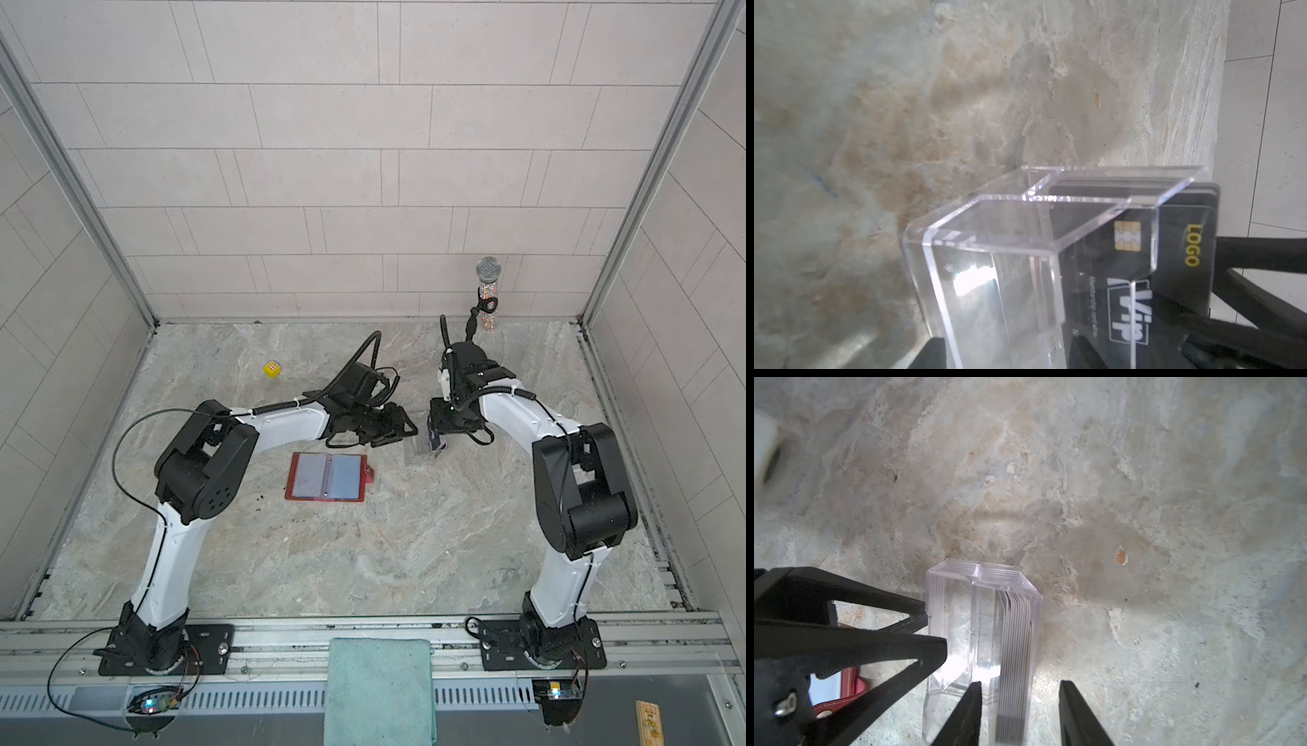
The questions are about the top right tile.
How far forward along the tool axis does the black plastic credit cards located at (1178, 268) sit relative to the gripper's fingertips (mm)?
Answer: 13mm
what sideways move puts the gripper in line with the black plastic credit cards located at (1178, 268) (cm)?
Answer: right: 5.8cm
